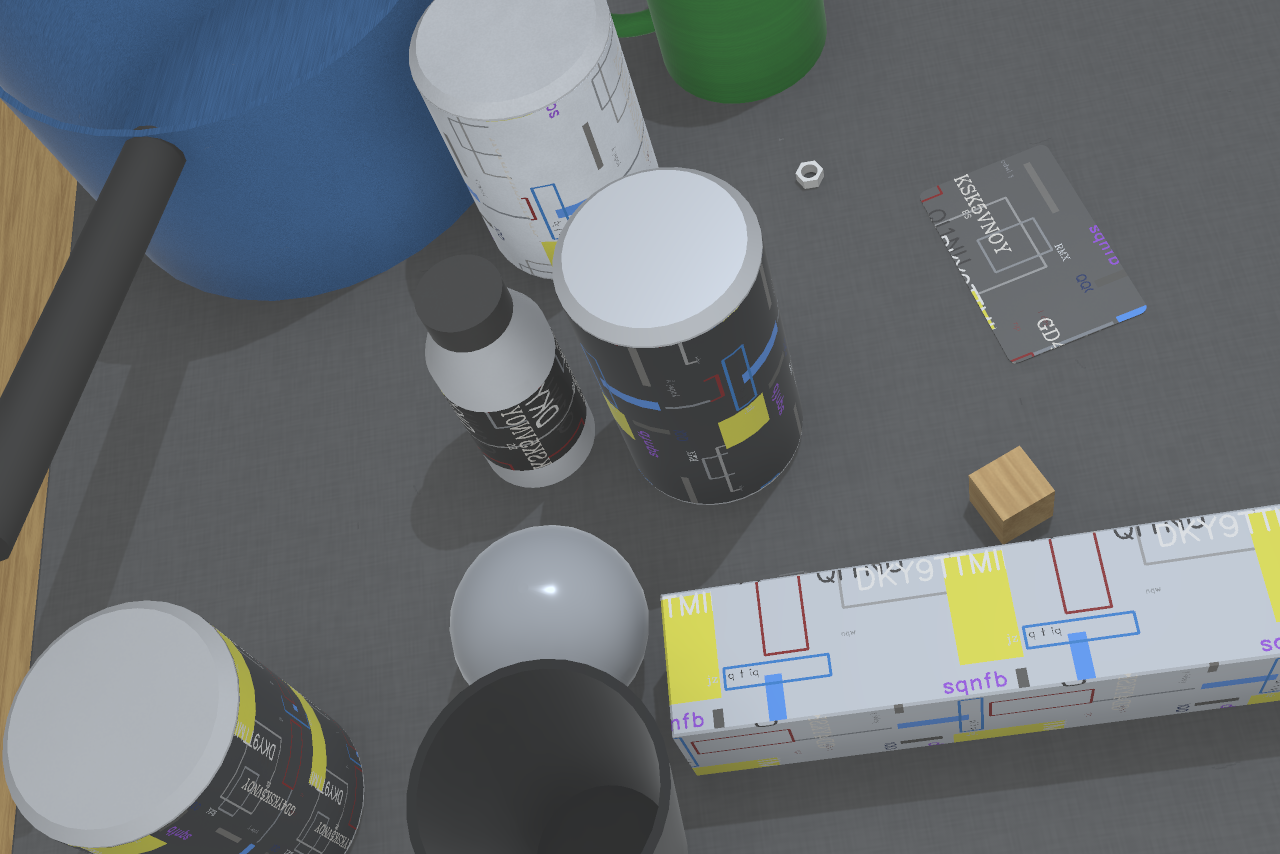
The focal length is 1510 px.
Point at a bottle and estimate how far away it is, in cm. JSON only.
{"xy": [503, 372], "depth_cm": 50.6}
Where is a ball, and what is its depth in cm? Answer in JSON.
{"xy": [549, 605], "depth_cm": 47.7}
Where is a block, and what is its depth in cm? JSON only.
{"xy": [1011, 495], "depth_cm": 51.0}
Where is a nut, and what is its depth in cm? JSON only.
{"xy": [809, 168], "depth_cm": 61.2}
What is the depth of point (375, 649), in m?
0.555
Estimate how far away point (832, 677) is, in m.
0.466
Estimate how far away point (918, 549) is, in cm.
53.0
